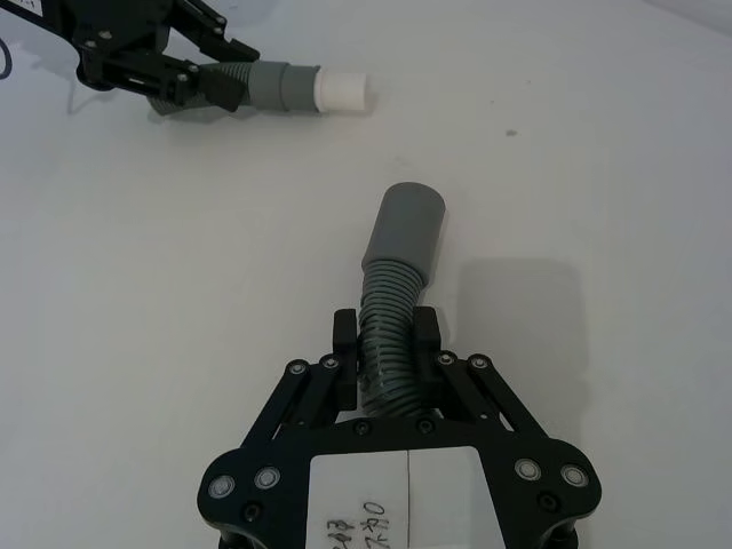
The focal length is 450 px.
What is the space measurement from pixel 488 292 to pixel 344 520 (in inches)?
4.24

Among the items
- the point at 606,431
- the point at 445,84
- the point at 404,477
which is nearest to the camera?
the point at 404,477

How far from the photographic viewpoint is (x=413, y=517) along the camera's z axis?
0.309 feet

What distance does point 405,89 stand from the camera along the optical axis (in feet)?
0.806

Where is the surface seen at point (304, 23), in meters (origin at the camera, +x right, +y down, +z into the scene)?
(-0.042, -0.168, 0.298)

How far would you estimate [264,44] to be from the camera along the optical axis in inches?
11.55

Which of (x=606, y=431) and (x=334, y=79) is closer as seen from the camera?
(x=606, y=431)

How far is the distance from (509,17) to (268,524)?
0.285 metres

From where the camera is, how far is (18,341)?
20.5 centimetres

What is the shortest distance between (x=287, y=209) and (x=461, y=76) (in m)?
0.121

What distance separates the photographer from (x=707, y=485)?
133 mm

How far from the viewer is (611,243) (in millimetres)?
178

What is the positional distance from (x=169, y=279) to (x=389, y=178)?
0.113 metres

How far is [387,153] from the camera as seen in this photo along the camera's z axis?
0.224 m

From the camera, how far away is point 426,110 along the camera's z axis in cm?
23.5

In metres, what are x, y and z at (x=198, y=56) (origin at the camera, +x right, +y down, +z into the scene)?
(-0.114, -0.146, 0.298)

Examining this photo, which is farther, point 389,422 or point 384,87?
point 384,87

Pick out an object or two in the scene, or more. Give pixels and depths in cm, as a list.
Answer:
- cuff (407,227): 17.7 cm
